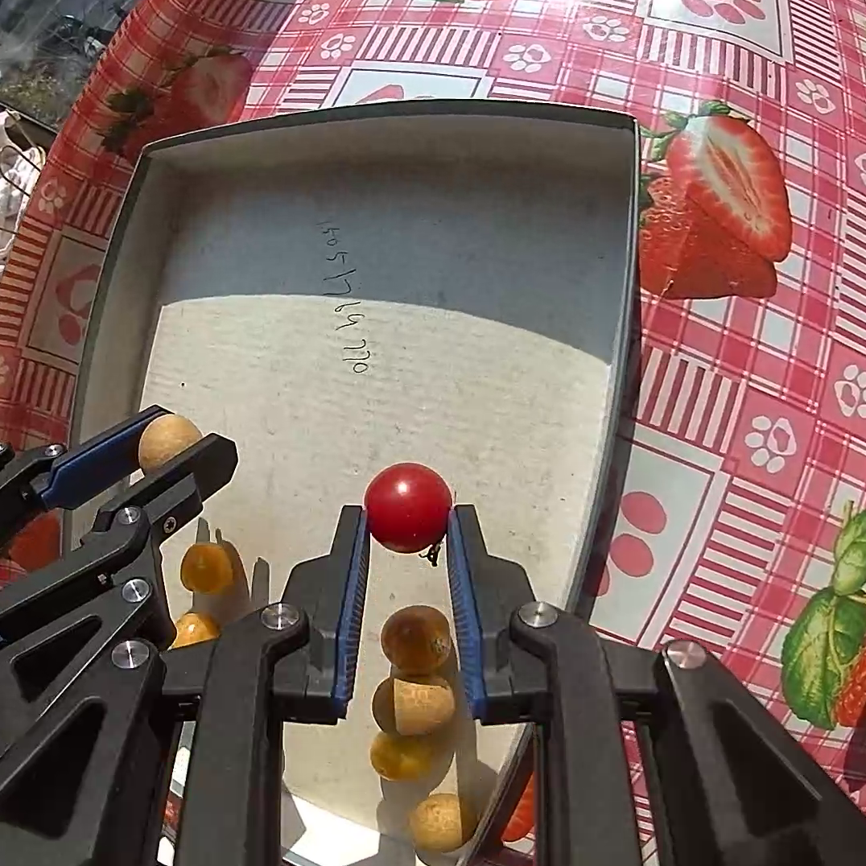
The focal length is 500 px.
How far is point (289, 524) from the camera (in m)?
0.177
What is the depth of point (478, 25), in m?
0.177
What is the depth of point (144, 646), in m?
0.067
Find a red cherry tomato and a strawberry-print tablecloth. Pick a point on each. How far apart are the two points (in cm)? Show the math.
Red cherry tomato: pixel (408, 507), depth ≈ 11.9 cm
Strawberry-print tablecloth: pixel (739, 411), depth ≈ 13.2 cm
Offset in the image plane ≈ 10.8 cm
Depth offset = 13.2 - 11.9 = 1.3 cm
Straight-line distance = √(offset in the image plane² + depth offset²) = √(10.8² + 1.3²) = 10.9 cm
